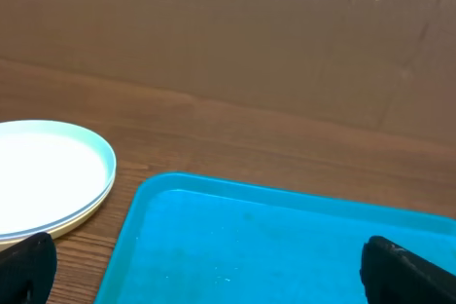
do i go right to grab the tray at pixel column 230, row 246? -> Yep.
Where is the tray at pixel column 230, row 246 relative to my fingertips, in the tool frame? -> 0.021 m right, 0.157 m down and 0.159 m forward.
